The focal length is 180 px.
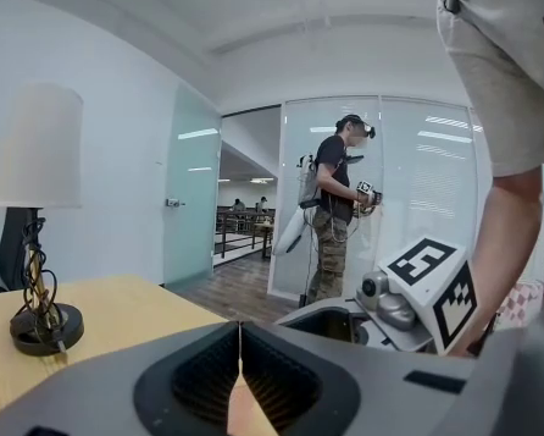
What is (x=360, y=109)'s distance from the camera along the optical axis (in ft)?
5.961

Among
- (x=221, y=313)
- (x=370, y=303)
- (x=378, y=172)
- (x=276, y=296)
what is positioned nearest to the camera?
(x=370, y=303)

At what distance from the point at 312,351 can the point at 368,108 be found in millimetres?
2353

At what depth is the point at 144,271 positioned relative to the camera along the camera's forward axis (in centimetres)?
140.3

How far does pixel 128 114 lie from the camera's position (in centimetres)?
115.5

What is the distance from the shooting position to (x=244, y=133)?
10.190ft

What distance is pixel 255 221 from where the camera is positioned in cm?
380.7

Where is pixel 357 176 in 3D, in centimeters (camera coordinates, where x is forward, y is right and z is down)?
(183.4, 87.0, -41.8)

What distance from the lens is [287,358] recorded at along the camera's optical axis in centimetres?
6.5

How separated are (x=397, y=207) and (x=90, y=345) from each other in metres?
2.189

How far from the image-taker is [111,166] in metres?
1.078

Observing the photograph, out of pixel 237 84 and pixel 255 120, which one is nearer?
pixel 237 84

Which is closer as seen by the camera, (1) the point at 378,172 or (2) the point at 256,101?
(1) the point at 378,172

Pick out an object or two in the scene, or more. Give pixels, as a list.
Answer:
- glass wall (426,192)

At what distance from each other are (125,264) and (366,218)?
2270 mm

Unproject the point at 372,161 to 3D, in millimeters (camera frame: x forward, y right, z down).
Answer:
(1789, 1019, -563)

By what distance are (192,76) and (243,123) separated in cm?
109.4

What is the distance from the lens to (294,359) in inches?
2.46
